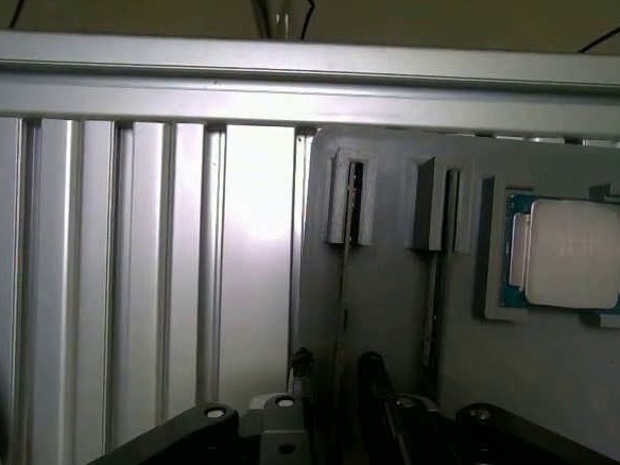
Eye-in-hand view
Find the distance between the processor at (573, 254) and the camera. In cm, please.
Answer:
16.4
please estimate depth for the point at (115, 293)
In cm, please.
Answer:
17.9
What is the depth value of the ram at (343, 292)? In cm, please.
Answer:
16.5
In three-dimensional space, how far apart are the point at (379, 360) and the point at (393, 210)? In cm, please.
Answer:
6.2
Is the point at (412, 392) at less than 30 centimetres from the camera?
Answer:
Yep
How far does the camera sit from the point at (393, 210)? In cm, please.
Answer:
17.6
